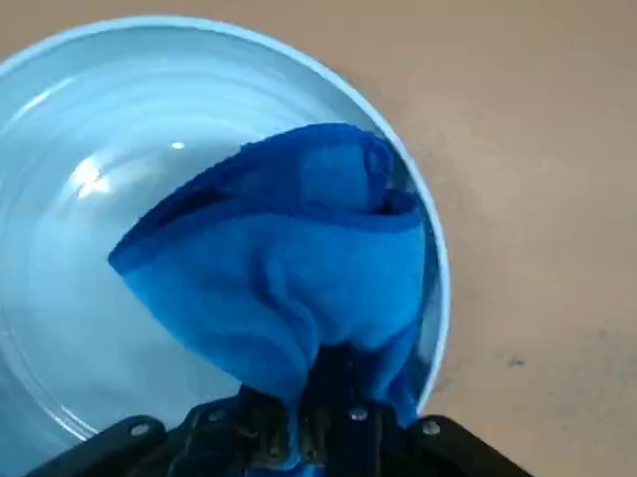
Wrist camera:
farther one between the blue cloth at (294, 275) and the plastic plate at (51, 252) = plastic plate
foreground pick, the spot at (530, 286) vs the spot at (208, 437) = spot at (208, 437)
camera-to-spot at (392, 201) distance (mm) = 153
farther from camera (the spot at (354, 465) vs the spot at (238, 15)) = spot at (238, 15)
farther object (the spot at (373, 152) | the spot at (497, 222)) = spot at (497, 222)
